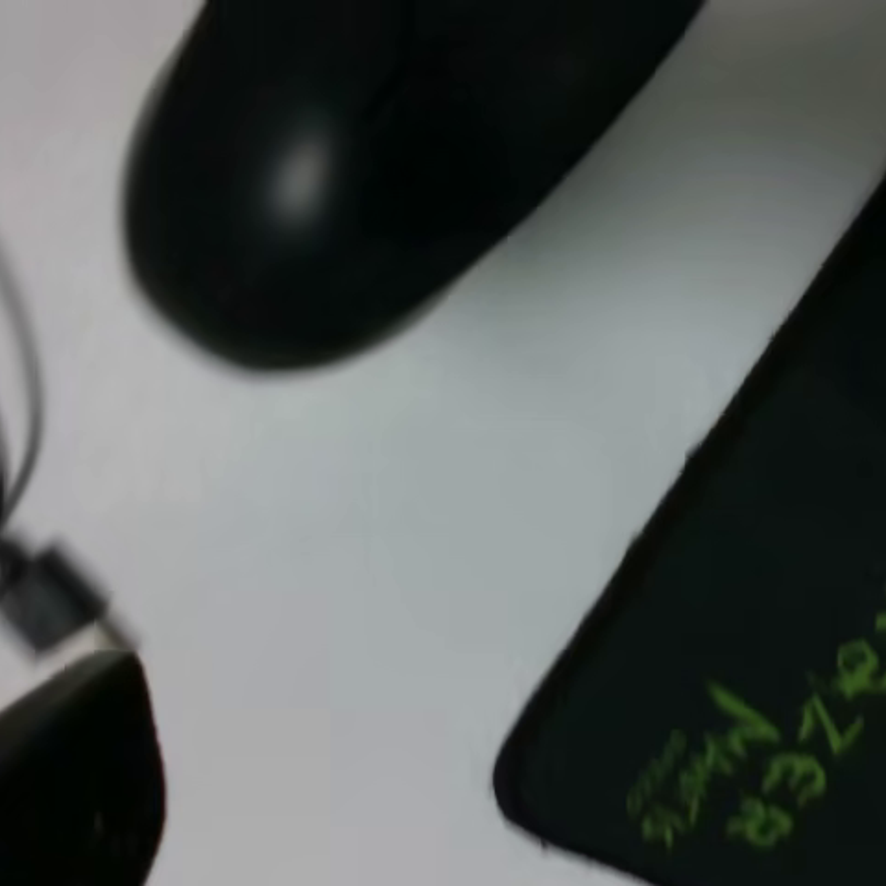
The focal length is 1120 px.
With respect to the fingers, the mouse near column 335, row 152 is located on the left.
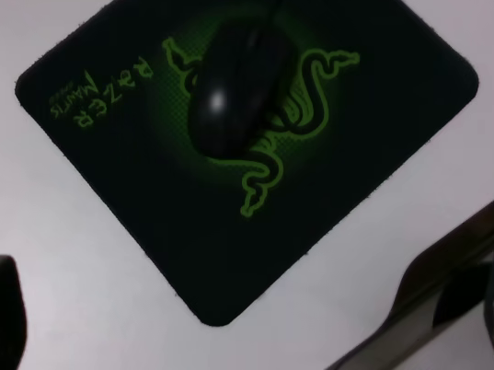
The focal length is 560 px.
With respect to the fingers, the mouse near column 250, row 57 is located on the right.
